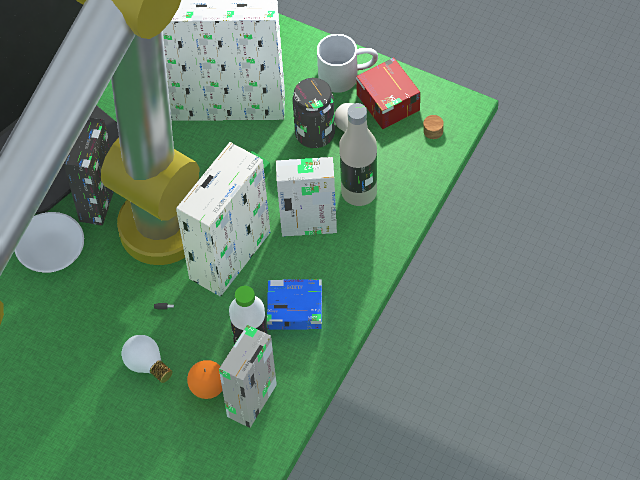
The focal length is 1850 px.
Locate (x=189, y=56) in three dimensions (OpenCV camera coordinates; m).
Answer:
(-0.213, -0.299, 3.017)

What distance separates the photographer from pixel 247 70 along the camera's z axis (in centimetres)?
304.8

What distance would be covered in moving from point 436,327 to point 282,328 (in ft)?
3.56

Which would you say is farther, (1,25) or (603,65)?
(603,65)

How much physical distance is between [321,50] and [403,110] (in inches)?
6.99

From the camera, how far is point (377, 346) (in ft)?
13.04

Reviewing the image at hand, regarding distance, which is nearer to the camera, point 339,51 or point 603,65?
point 339,51

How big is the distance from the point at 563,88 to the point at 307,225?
1449mm

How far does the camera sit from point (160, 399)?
114.25 inches

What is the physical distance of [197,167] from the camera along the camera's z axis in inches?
114.72

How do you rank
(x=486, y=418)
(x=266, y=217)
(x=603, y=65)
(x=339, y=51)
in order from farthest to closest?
1. (x=603, y=65)
2. (x=486, y=418)
3. (x=339, y=51)
4. (x=266, y=217)

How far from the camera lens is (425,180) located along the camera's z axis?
309.6 cm

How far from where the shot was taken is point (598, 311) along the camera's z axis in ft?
13.12

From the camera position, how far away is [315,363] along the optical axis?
2.93 metres

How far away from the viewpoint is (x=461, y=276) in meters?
4.06

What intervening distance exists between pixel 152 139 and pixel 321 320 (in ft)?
1.36

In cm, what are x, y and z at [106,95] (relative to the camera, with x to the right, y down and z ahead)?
(-37.0, -25.0, 320.8)
